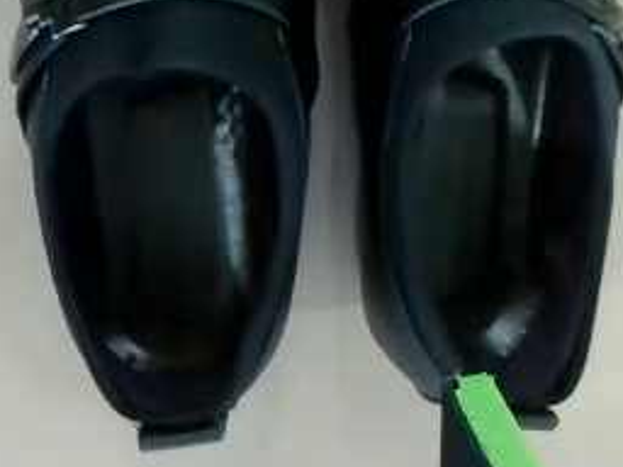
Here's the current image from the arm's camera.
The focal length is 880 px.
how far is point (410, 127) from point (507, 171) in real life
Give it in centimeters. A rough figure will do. It's about 6 centimetres.
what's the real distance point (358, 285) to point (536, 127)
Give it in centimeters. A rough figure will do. 10 centimetres or so.
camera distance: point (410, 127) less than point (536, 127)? Yes
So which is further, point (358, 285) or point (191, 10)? Looks like point (358, 285).
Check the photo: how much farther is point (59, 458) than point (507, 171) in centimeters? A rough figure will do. Just about 8 centimetres.
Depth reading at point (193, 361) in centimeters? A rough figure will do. It's 25 centimetres away.
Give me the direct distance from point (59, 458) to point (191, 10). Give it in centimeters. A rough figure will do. It's about 22 centimetres.
